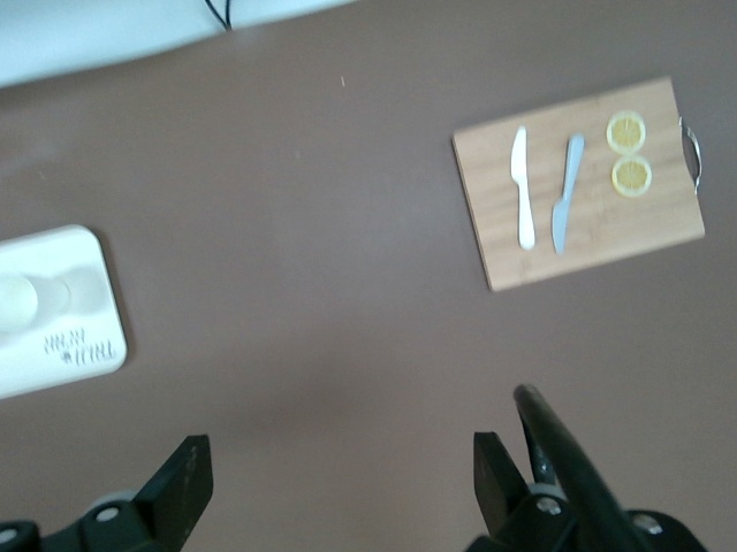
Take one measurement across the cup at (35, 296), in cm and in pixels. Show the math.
Actual span ~ 7.5 cm
Edges: (35, 276), (35, 326)
Span in the image = 326 - 276 = 50 px
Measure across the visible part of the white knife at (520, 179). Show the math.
Actual span ~ 16.9 cm
Edges: (517, 133), (526, 249)
Span in the image = sqrt((526 - 517)**2 + (249 - 133)**2) = 116 px
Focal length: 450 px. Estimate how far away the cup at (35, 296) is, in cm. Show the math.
Distance from the camera = focal length * actual span / span in the image = 450 * 7.5 / 50 = 67.5 cm
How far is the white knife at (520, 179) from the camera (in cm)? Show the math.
Distance from the camera = focal length * actual span / span in the image = 450 * 16.9 / 116 = 65.6 cm
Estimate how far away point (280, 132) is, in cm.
66.2
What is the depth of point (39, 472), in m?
0.676
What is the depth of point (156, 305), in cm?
67.0
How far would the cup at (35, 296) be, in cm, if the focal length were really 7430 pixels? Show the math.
Distance from the camera = focal length * actual span / span in the image = 7430 * 7.5 / 50 = 1114.5 cm
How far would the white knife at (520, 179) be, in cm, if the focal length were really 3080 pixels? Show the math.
Distance from the camera = focal length * actual span / span in the image = 3080 * 16.9 / 116 = 448.7 cm
